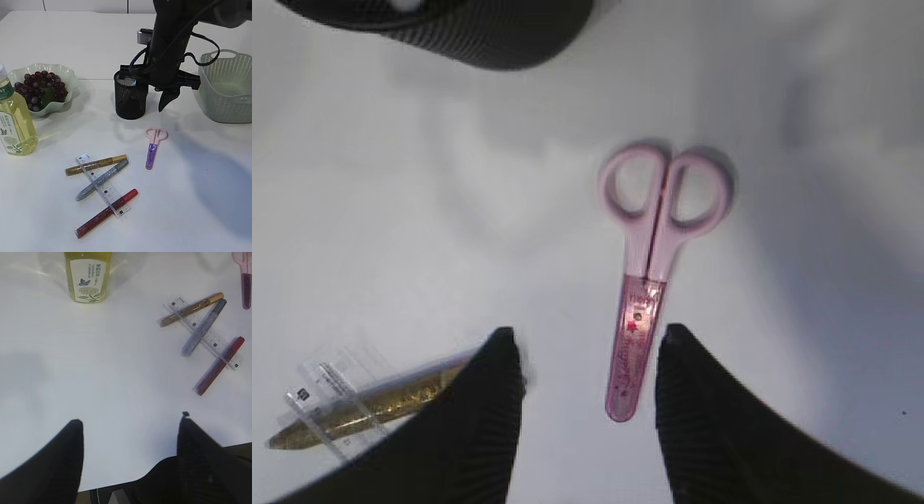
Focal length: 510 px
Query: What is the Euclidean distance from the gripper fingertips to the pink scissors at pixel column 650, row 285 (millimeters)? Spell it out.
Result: one hundred three millimetres
